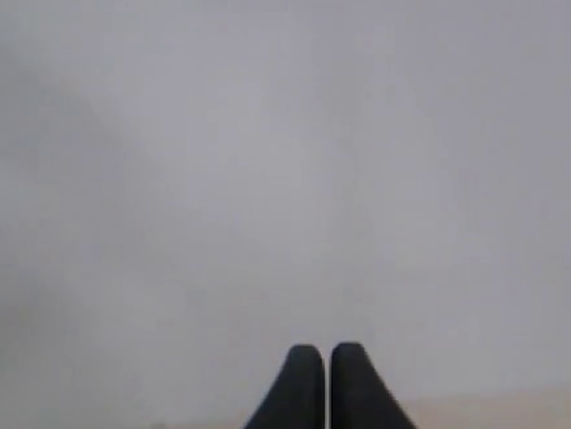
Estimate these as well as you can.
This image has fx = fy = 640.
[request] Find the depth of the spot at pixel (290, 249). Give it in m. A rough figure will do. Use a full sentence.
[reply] The distance between the lens and the spot at pixel (290, 249) is 0.66 m.
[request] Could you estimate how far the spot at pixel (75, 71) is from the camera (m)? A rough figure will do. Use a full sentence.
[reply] The estimated depth of the spot at pixel (75, 71) from the camera is 0.61 m.
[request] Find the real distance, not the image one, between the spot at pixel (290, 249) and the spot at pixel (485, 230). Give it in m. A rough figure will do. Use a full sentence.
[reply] The straight-line distance between the spot at pixel (290, 249) and the spot at pixel (485, 230) is 0.20 m.
